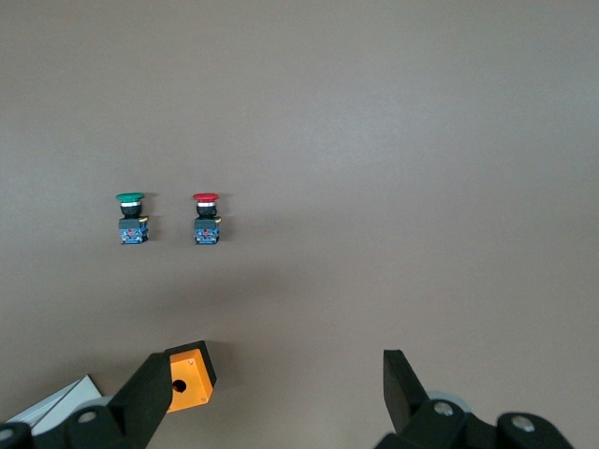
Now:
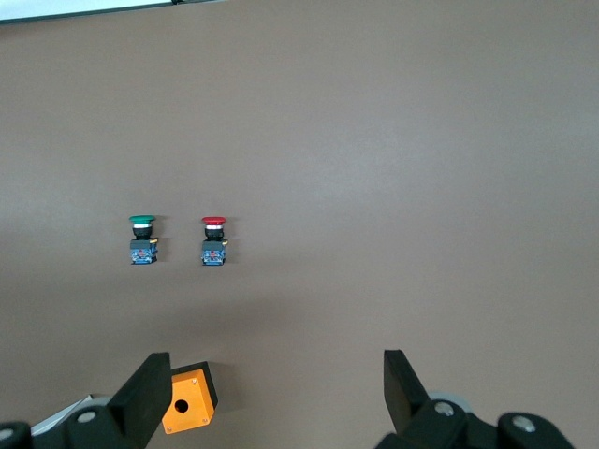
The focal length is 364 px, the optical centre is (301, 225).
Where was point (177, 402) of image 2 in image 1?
[175, 382]
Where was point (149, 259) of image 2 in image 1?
[139, 239]
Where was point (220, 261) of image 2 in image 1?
[213, 239]
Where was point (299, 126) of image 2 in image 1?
[294, 94]
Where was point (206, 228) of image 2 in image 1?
[198, 206]
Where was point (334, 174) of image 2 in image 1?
[332, 146]
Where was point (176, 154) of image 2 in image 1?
[163, 127]
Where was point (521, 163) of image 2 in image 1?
[531, 132]
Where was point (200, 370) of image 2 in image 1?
[197, 350]
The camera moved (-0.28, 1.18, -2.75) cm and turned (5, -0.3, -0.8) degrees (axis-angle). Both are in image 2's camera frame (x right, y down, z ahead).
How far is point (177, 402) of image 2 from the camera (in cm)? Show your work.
Same point in image 1: (175, 382)
Lens distortion: small
With the camera's turn undone = (175, 382) rotated by (-5, 0.3, 0.8) degrees = (169, 419)
Parallax in y = 419 - 402 = 17 px
Pixels from centre = 419 - 225 = 194 px
Depth = (focal length · move down - pixels from centre · move ahead) / parallax = (364 · 1.18 - 194 · (-2.75)) / 17 = (429.52 - (-533.5)) / 17 = 963.02 / 17 = 56.6 cm
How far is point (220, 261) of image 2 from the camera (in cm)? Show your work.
Same point in image 1: (213, 239)
Lens distortion: small
With the camera's turn undone = (213, 239) rotated by (-5, 0.3, 0.8) degrees = (214, 270)
Parallax in y = 270 - 261 = 9 px, too small to triangulate
Depth by eye ≈ 58.6 cm
